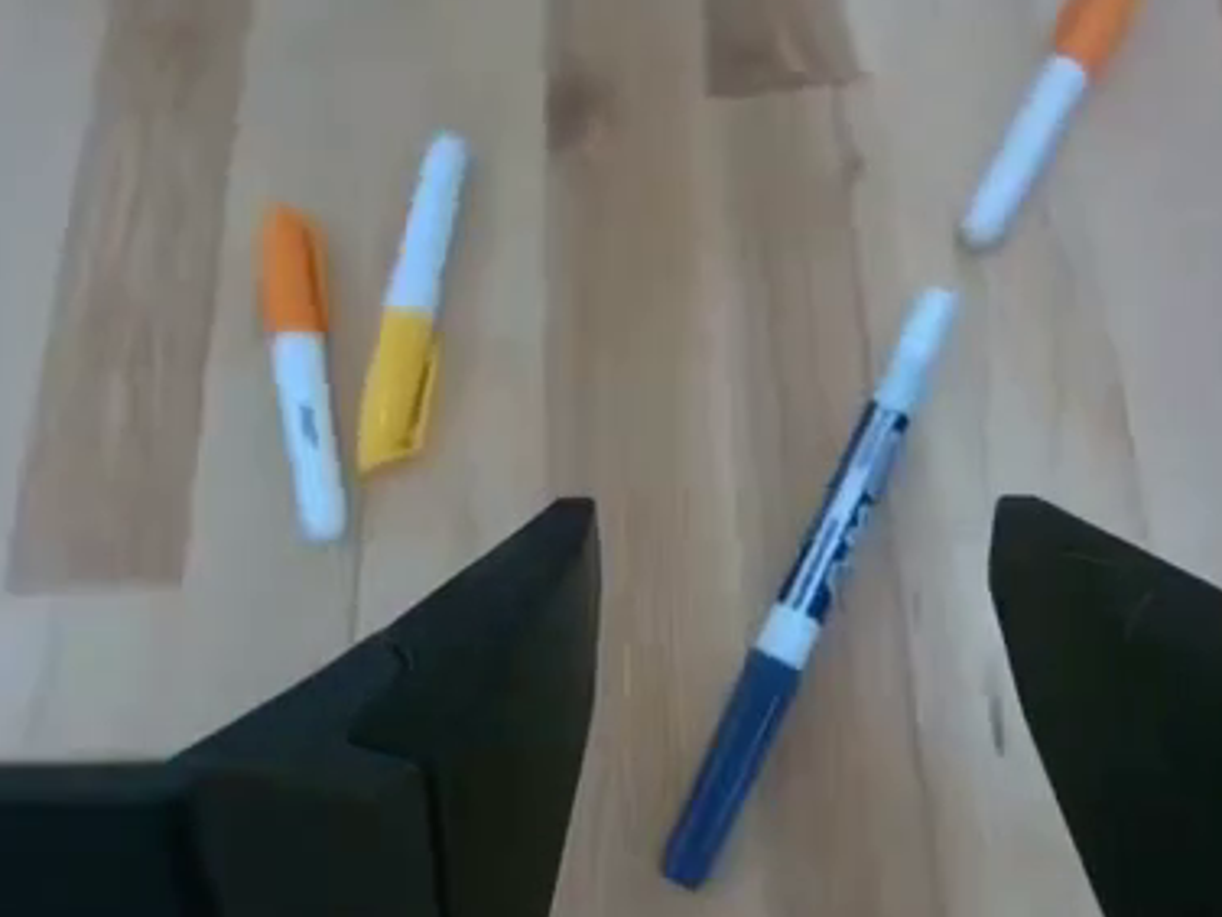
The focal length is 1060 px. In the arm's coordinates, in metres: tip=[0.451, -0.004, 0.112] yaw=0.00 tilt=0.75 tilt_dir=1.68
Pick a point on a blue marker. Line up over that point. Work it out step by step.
Blue marker: pixel (810, 586)
Spot straight below the gripper: (809, 648)
Error right in the picture ≈ 0.001 m
Error up in the picture ≈ 0.012 m
Picture right, in the arm's axes = (cos(yaw), sin(yaw)) = (cos(0.00), sin(0.00)) = (1.000, 0.000)
Picture up, in the arm's axes = (-sin(yaw), cos(yaw)) = (0.000, 1.000)
Move = error right × picture right + error up × picture up = 0.001 × (1.000, 0.000) + 0.012 × (0.000, 1.000) = (0.001, 0.012) m
Target = tip + move = (0.451, -0.004) + (0.001, 0.012) = (0.452, 0.008) m
Distance to move = √(0.001² + 0.012²) = 0.012 m
Lined up already (within 0.02 m)? 0.012 < 0.02, so yes
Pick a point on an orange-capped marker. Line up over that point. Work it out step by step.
Orange-capped marker: pixel (1044, 95)
Spot straight below the gripper: (809, 648)
Error right in the picture ≈ 0.062 m
Error up in the picture ≈ 0.126 m
Picture right, in the arm's axes = (cos(yaw), sin(yaw)) = (cos(0.00), sin(0.00)) = (1.000, 0.000)
Picture up, in the arm's axes = (-sin(yaw), cos(yaw)) = (0.000, 1.000)
Move = error right × picture right + error up × picture up = 0.062 × (1.000, 0.000) + 0.126 × (0.000, 1.000) = (0.062, 0.126) m
Target = tip + move = (0.451, -0.004) + (0.062, 0.126) = (0.513, 0.122) m
Distance to move = √(0.062² + 0.126²) = 0.140 m
Lined up already (within 0.02 m)? 0.140 ≥ 0.02, so no
